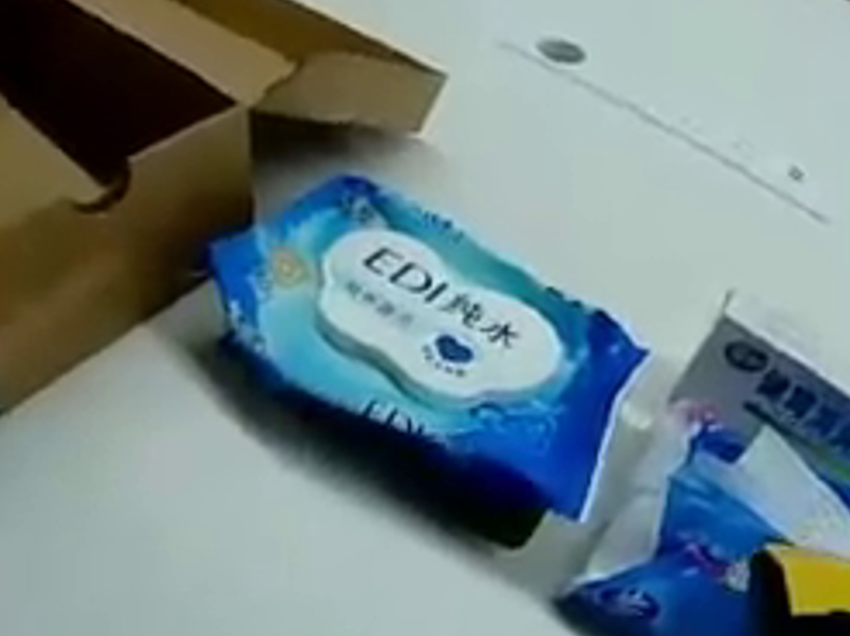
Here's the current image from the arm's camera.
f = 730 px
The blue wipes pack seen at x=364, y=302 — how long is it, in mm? 173 mm.
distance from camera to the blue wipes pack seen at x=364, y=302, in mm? 300 mm.
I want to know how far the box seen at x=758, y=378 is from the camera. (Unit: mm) 273 mm.
